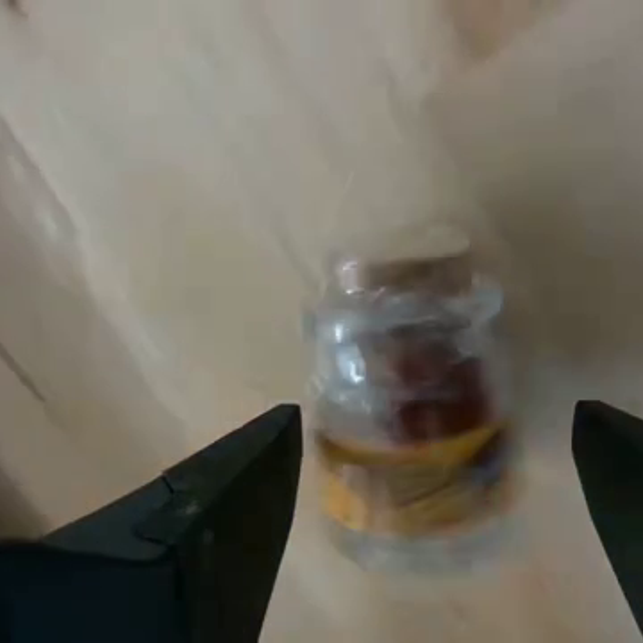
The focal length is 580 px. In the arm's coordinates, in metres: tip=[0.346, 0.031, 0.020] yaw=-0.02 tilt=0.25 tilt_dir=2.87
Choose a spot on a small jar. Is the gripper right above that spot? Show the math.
Small jar: pixel (411, 400)
Where the gripper would land: (446, 420)
Gap right in the image ≈ -0.007 m
Gap up in the image ≈ 0.004 m
Image right, in the arm's axes = (cos(yaw), sin(yaw)) = (cos(-0.02), sin(-0.02)) = (1.000, -0.020)
Image up, in the arm's axes = (-sin(yaw), cos(yaw)) = (0.020, 1.000)
Move = gap right × image right + gap up × image up = -0.007 × (1.000, -0.020) + 0.004 × (0.020, 1.000) = (-0.007, 0.004) m
Goal = tip + move = (0.346, 0.031) + (-0.007, 0.004) = (0.339, 0.035) m
Length of the move = √((-0.007)² + 0.004²) = 0.008 m
Lined up (within 0.02 m)? 0.008 < 0.02, so yes
